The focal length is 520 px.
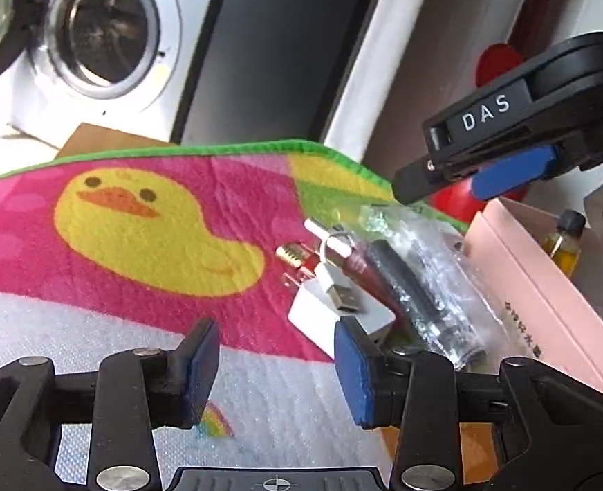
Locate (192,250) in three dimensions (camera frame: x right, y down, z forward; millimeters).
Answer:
(-60, 3, 281)

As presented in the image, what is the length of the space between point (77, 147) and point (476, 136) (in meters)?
0.289

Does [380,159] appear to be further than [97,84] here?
Yes

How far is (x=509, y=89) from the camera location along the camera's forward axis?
158 mm

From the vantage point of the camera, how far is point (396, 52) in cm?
112.3

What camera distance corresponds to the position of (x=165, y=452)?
16.4 cm

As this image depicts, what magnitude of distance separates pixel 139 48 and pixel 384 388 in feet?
4.576

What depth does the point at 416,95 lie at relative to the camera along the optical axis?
139.1 cm

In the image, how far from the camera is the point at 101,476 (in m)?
0.062

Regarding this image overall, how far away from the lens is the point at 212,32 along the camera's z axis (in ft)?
3.893

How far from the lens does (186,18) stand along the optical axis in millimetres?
1173

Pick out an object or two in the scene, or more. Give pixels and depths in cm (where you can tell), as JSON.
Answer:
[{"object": "colourful duck mat", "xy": [32, 271], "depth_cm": 21.2}, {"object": "pink box", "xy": [542, 300], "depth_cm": 26.5}, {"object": "yellow bottle", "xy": [565, 240], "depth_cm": 34.0}, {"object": "white USB charger", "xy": [342, 308]}, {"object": "black stick", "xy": [418, 293], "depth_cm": 26.6}]

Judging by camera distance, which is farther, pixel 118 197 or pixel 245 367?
pixel 118 197

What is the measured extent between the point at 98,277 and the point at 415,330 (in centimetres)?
15.8

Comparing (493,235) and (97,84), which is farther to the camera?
(97,84)

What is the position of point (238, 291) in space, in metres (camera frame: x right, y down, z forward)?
(-0.032, 0.024, 0.266)

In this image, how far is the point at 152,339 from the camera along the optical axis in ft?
0.684

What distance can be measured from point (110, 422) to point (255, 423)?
127mm
